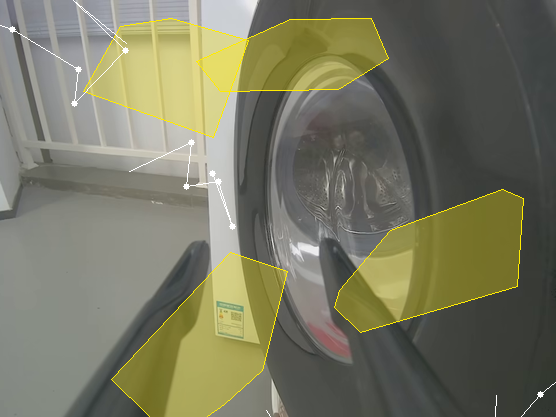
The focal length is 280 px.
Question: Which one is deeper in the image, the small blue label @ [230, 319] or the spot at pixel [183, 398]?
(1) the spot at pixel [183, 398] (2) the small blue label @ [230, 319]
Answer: 2

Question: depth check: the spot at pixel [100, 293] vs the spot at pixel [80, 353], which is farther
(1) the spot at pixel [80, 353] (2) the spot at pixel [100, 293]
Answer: 2

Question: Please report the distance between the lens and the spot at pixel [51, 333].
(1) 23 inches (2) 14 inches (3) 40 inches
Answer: 1

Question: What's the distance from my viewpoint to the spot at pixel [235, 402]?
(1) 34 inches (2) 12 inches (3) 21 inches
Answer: 3

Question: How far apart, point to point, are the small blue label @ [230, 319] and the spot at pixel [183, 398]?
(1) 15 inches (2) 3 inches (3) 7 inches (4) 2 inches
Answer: 3

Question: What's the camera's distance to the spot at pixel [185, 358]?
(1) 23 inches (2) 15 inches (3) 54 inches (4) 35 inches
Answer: 1

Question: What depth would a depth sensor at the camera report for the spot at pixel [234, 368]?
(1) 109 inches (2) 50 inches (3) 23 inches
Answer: 3

